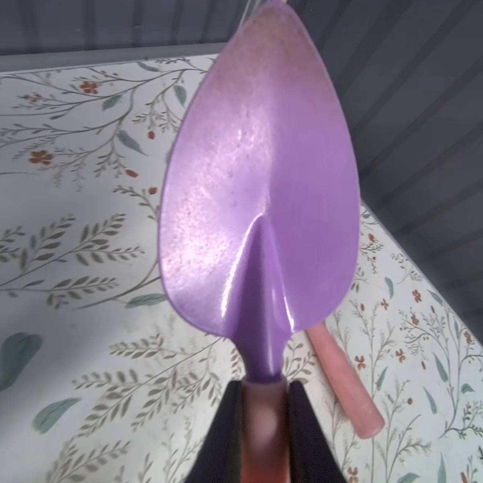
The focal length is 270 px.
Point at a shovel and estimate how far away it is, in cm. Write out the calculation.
Pixel: (260, 225)
Endpoints: (159, 238), (358, 241)
Size in the image = √((358 − 159)² + (241 − 238)²) = 199 px
Real size ≈ 6.2 cm
Distance from the camera = focal length × real size ÷ size in the image = 270 × 6.2 ÷ 199 = 8.4 cm
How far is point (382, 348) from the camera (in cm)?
29.8
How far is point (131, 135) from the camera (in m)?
0.264
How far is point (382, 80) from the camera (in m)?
0.372
